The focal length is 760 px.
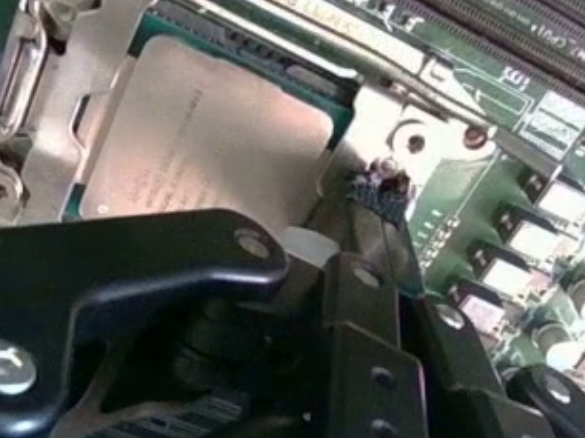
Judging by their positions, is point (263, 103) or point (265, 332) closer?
point (265, 332)

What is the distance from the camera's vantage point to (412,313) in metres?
0.125

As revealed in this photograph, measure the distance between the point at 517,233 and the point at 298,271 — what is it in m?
0.058

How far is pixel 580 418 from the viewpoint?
0.364 ft

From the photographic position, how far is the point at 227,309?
106 mm

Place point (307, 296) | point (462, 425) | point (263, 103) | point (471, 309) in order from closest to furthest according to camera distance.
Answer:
1. point (462, 425)
2. point (307, 296)
3. point (263, 103)
4. point (471, 309)

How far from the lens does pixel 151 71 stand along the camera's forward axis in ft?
0.456

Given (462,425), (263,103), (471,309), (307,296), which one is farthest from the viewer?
(471,309)

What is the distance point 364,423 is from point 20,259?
43 mm

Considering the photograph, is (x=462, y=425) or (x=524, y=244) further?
(x=524, y=244)

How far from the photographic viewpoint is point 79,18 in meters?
0.136

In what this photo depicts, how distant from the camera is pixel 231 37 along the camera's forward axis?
142 millimetres

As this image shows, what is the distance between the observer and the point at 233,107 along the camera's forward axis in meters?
0.142

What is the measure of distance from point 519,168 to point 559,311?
1.53 inches

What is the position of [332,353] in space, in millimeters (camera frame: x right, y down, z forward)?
(5, 17, 94)

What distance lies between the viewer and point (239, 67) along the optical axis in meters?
0.138

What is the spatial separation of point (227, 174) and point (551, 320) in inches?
3.33

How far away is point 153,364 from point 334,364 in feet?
0.098

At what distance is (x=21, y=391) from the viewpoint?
7.0cm

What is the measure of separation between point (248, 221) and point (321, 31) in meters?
0.042

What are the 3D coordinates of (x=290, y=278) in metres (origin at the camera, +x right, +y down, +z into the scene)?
(0.000, 0.010, 0.119)

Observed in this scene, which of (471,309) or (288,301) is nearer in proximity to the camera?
(288,301)

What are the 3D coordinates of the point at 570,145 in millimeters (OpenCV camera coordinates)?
(57, -15, 155)
